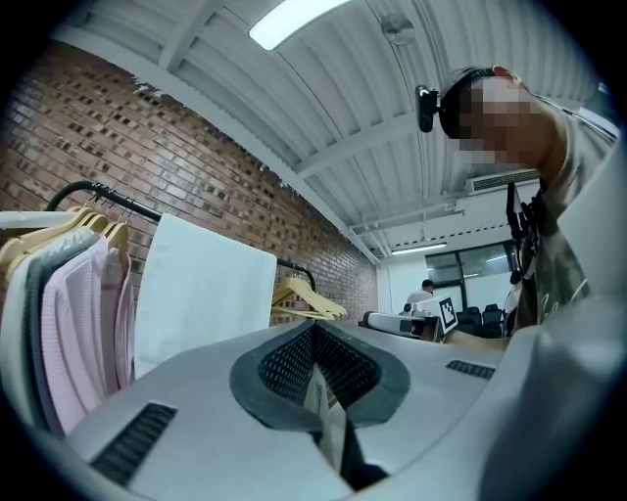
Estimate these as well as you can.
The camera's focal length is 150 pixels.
Tell which is farther away: the surface at x=301, y=267 or the surface at x=367, y=245. Answer: The surface at x=367, y=245.
Is it the surface at x=317, y=163 or the surface at x=435, y=273 that's farther from the camera? Answer: The surface at x=435, y=273.
Give the depth of the surface at x=339, y=114 relative to the camera. Use meters. Answer: 1.07 meters.
farther from camera: the surface at x=343, y=156 or the surface at x=379, y=271? Answer: The surface at x=379, y=271.
need distance the surface at x=435, y=273 to the surface at x=367, y=245
Use meters. Answer: 2.00 meters.
Between the surface at x=339, y=114 and the surface at x=301, y=267, how far is it, in meters? Answer: 1.41 meters.
How far are the surface at x=317, y=163 and the surface at x=379, y=271 from each other, in meters? Answer: 3.32 meters.
